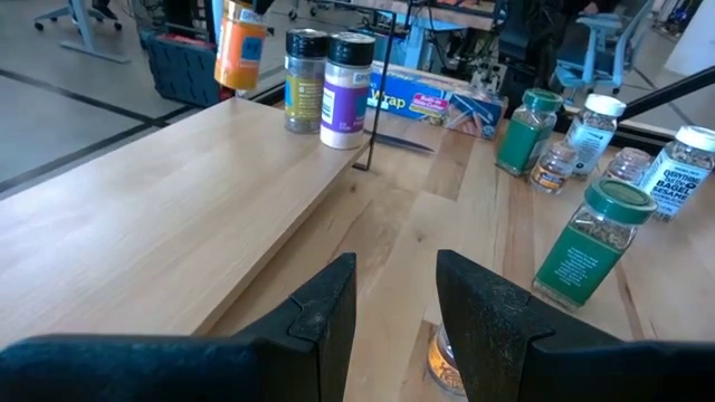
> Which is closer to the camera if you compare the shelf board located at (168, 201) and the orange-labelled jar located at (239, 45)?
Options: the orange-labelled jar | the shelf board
the shelf board
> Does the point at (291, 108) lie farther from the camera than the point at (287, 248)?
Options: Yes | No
Yes
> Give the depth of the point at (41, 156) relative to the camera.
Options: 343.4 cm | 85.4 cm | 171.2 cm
171.2 cm
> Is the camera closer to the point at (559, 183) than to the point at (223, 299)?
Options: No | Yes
No
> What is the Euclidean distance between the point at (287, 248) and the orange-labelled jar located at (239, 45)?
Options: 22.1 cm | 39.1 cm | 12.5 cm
22.1 cm
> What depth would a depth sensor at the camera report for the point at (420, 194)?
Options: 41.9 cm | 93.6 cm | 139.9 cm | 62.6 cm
41.9 cm
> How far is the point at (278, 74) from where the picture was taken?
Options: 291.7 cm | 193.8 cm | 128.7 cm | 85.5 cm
291.7 cm
